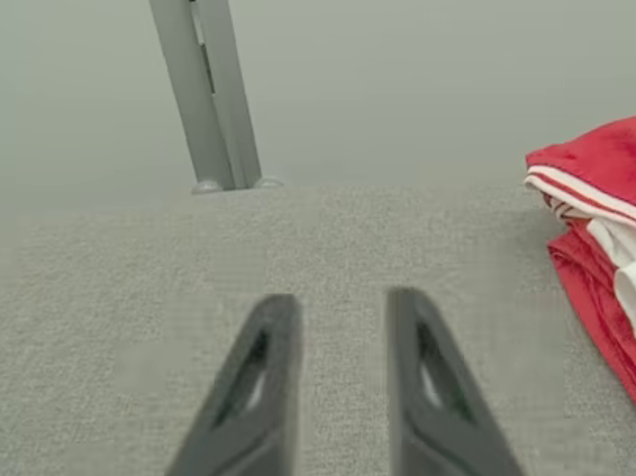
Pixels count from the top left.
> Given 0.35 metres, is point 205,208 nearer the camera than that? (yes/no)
No.
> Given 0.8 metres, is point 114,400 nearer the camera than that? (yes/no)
Yes.
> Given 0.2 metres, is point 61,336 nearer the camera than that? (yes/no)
No.
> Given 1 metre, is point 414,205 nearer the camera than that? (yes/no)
Yes.
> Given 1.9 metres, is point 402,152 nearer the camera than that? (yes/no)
Yes.
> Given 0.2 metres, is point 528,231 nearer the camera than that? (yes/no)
No.
